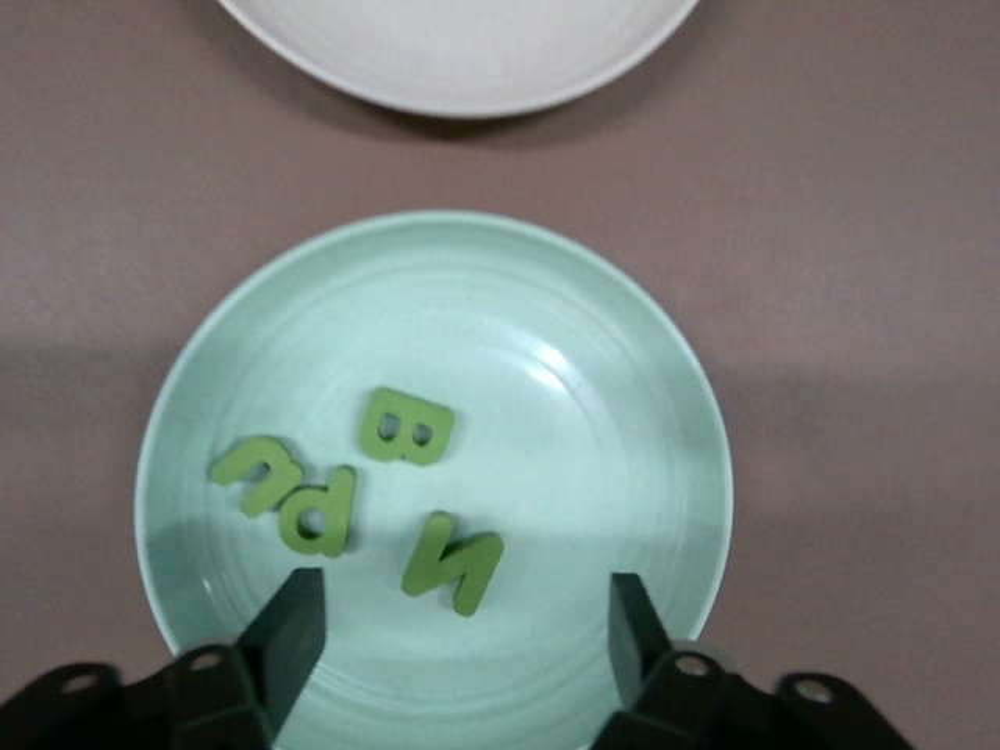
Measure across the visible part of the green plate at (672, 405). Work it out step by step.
Real size ≈ 19.5 cm
Edge pixels: (136, 481), (732, 481)
Size in the image = 732 − 136 = 596 px
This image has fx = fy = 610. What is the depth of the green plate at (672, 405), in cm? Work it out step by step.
Distance = focal length × real size / size in the image = 610 × 19.5 / 596 = 20.0 cm
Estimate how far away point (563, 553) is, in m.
0.23
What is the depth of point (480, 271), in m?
0.21
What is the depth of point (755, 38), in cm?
22.8
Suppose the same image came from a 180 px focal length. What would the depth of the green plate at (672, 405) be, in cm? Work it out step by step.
Distance = focal length × real size / size in the image = 180 × 19.5 / 596 = 5.9 cm
